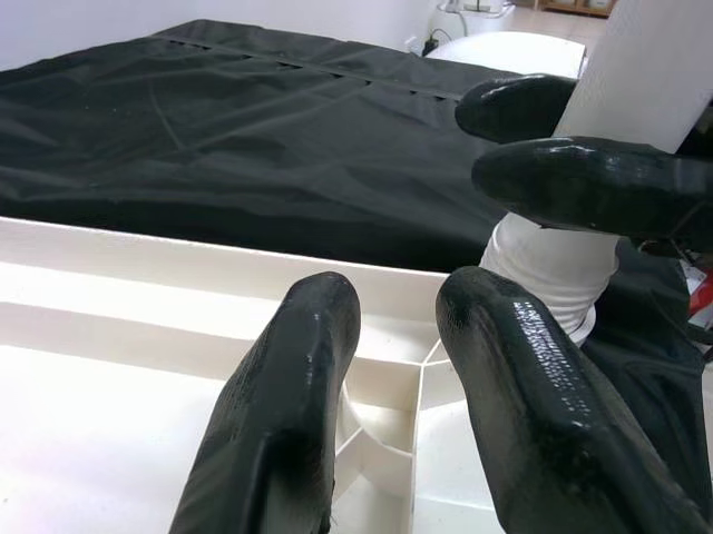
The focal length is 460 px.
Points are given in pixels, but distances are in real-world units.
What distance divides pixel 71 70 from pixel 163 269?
356mm

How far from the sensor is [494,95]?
19.5 cm

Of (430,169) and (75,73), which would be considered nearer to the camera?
(430,169)

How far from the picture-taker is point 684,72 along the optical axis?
0.439 ft

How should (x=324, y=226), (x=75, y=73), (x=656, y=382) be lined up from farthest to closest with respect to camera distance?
1. (x=75, y=73)
2. (x=324, y=226)
3. (x=656, y=382)

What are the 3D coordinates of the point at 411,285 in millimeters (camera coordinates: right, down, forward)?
(22, 9, 218)

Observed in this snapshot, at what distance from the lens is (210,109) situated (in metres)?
0.401

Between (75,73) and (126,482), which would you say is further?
(75,73)

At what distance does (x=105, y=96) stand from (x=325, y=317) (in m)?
0.439

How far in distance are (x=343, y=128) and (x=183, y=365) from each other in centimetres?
25.7

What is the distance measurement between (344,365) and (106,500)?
12.9cm

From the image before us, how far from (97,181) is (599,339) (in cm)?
31.9

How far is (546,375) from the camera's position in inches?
2.37

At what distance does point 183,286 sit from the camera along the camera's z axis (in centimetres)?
23.3

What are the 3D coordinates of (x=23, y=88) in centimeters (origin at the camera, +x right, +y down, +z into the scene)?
(-31.8, -16.5, 40.9)

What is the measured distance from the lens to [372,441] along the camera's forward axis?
0.520ft

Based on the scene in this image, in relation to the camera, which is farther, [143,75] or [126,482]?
[143,75]

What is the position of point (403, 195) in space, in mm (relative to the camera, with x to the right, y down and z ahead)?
(25, -49, 306)

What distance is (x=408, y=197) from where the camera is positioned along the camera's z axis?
305 millimetres

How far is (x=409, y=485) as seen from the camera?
15.1 centimetres

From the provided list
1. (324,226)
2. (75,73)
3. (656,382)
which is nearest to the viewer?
(656,382)

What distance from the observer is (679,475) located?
0.178 m

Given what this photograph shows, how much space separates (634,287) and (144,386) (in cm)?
25.5
